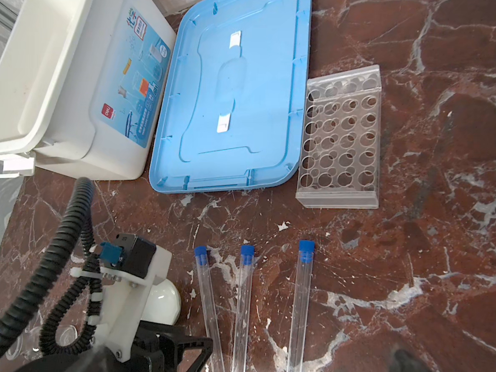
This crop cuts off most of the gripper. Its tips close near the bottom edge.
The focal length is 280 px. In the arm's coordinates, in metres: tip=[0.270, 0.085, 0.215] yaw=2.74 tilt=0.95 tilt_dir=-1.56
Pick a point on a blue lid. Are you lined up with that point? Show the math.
Blue lid: pixel (227, 141)
Spot straight below the gripper: (350, 332)
Offset right in the picture ~ -0.132 m
Offset up in the picture ~ 0.230 m
Picture right, in the arm's axes = (cos(yaw), sin(yaw)) = (cos(2.74), sin(2.74)) = (-0.920, 0.391)
Picture up, in the arm's axes = (-sin(yaw), cos(yaw)) = (-0.391, -0.920)
Move = offset right * picture right + offset up * picture up = -0.132 * (-0.920, 0.391) + 0.230 * (-0.391, -0.920) = (0.032, -0.263) m
Goal = tip + move = (0.270, 0.085) + (0.032, -0.263) = (0.302, -0.178) m
Length of the move = sqrt(0.032**2 + (-0.263)**2) = 0.265 m
Lined up (within 0.02 m)? 0.265 >= 0.02, so no
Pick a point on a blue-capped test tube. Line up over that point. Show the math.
Blue-capped test tube: pixel (202, 260)
Spot straight below the gripper: (350, 332)
Offset right in the picture ~ -0.169 m
Offset up in the picture ~ 0.078 m
Picture right, in the arm's axes = (cos(yaw), sin(yaw)) = (cos(2.74), sin(2.74)) = (-0.920, 0.391)
Picture up, in the arm's axes = (-sin(yaw), cos(yaw)) = (-0.391, -0.920)
Move = offset right * picture right + offset up * picture up = -0.169 * (-0.920, 0.391) + 0.078 * (-0.391, -0.920) = (0.125, -0.138) m
Goal = tip + move = (0.270, 0.085) + (0.125, -0.138) = (0.395, -0.053) m
Length of the move = sqrt(0.125**2 + (-0.138)**2) = 0.186 m
Lined up before the move (within 0.02 m)? 0.186 >= 0.02, so no
